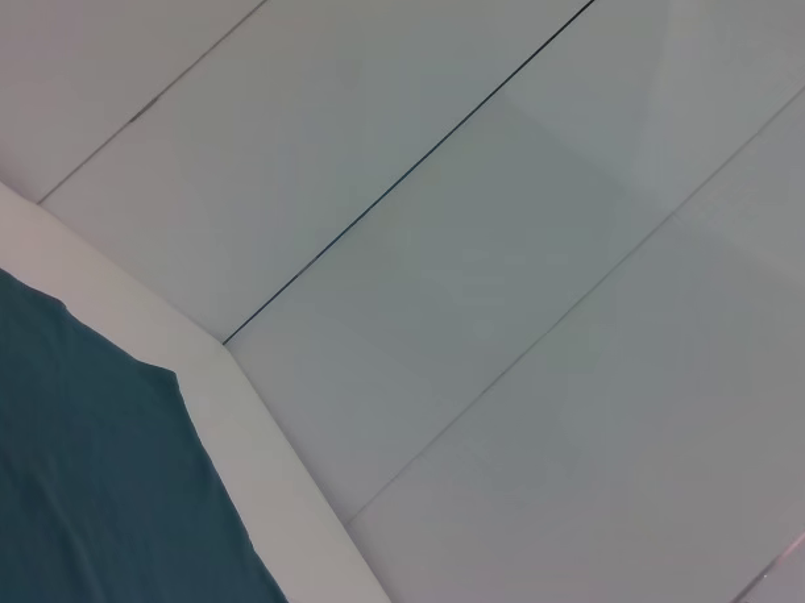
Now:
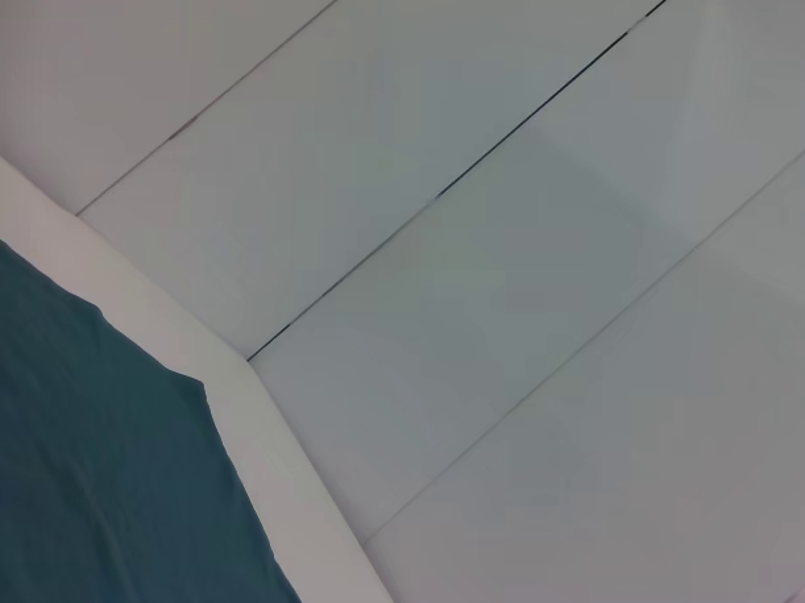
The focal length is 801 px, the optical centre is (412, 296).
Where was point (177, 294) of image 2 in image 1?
[146, 280]
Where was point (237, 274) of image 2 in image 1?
[208, 257]
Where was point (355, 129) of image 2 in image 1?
[322, 105]
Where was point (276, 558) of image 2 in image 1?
[255, 550]
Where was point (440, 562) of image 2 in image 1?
[424, 540]
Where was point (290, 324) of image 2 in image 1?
[265, 305]
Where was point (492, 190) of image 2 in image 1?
[464, 162]
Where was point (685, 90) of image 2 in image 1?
[657, 54]
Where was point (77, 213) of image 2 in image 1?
[38, 202]
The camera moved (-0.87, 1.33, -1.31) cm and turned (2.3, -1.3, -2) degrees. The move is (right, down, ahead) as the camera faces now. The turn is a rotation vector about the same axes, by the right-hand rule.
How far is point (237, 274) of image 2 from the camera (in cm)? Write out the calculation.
Match in image 1: (208, 257)
Lens distortion: small
With the camera's turn undone = (208, 257) rotated by (-2.3, 1.3, 2) degrees = (228, 283)
Disparity in x = 228 - 237 = -9 px, too small to triangulate
Depth by eye ≈ 118.0 cm
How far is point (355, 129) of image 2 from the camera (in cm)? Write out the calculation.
Match in image 1: (322, 105)
Lens distortion: small
With the camera's turn undone = (322, 105) rotated by (-2.3, 1.3, 2) degrees = (347, 136)
Disparity in x = 347 - 355 = -8 px, too small to triangulate
Depth by eye ≈ 114.7 cm
